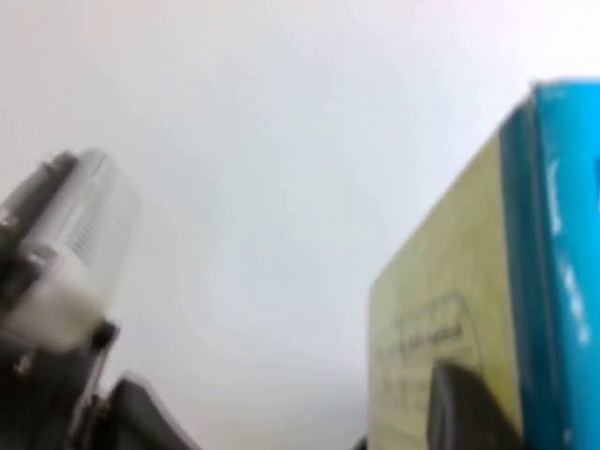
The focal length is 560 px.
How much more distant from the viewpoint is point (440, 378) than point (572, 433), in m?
roughly 0.030 m
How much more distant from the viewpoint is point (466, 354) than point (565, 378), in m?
roughly 0.032 m
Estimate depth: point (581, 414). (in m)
roughly 0.069 m
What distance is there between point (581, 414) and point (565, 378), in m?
roughly 0.005 m
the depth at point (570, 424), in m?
roughly 0.070 m
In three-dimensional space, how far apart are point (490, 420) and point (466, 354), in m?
roughly 0.021 m
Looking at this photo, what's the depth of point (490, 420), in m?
roughly 0.083 m
